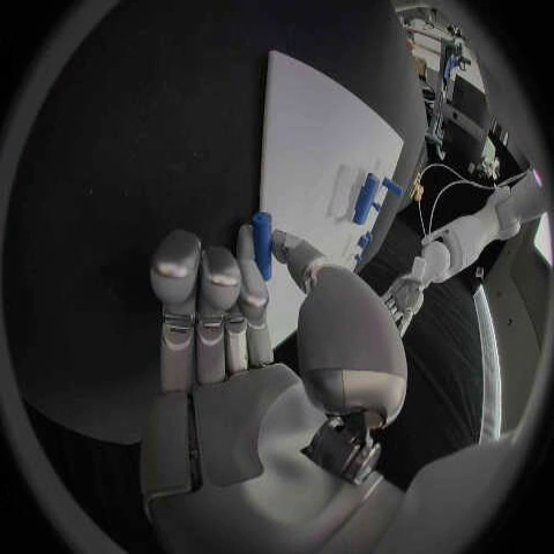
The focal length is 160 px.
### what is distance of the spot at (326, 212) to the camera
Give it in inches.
about 7.3in

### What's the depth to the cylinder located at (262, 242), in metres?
about 0.123m

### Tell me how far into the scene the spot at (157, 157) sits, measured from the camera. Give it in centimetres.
about 6.1cm

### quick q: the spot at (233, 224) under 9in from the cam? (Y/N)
Y

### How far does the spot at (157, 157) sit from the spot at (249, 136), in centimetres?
about 5.9cm

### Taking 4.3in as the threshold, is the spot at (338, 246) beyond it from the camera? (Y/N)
Y

